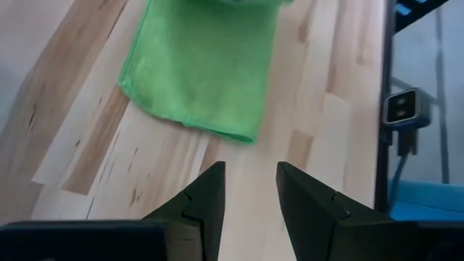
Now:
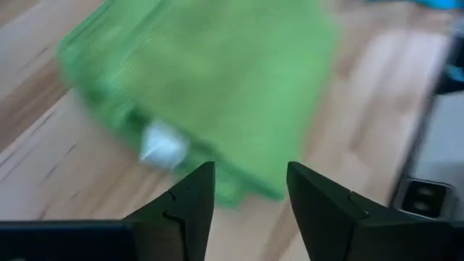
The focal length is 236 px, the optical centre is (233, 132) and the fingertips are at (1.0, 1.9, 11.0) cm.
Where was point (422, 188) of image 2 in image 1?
[399, 99]
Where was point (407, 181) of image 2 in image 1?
[387, 99]
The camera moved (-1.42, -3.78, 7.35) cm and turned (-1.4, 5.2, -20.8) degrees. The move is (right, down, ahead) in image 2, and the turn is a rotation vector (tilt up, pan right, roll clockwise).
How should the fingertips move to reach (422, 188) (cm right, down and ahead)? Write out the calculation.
Same point in image 1: (399, 99)
Lens distortion: small
Corrected for the turn = (399, 99) rotated by (1.4, -5.2, 20.8) degrees = (371, 149)
Shift in x = 371 - 422 = -51 px
Pixels from centre = 371 - 233 = 138 px
Depth = (focal length × move right - pixels from centre × move ahead) / shift = (236 × (-1.42) - 138 × 7.35) / (-51) = (-335.12 - 1014.3) / (-51) = -1349.42 / (-51) = 26.5 cm
Right of the camera ≈ 21.6 cm
Down from the camera ≈ 6.4 cm
From the fingertips = (right, down, depth) - fingertips = (21.6, 6.4, 26.5) - (1.0, 1.9, 11.0) = (20.6, 4.5, 15.5) cm
Would the fingertips close on that exact spot? no
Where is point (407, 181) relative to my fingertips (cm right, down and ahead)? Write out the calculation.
Same point in image 1: (387, 99)
Lens distortion: small
Corrected for the turn = (387, 99) rotated by (1.4, -5.2, 20.8) degrees = (361, 145)
Shift in x = 361 - 407 = -46 px
Pixels from centre = 361 - 233 = 128 px
Depth = (focal length × move right - pixels from centre × move ahead) / shift = (236 × (-1.42) - 128 × 7.35) / (-46) = (-335.12 - 940.8) / (-46) = -1275.92 / (-46) = 27.7 cm
Right of the camera ≈ 20.7 cm
Down from the camera ≈ 5.9 cm
From the fingertips = (right, down, depth) - fingertips = (20.7, 5.9, 27.7) - (1.0, 1.9, 11.0) = (19.7, 4.0, 16.7) cm
Would the fingertips close on that exact spot? no
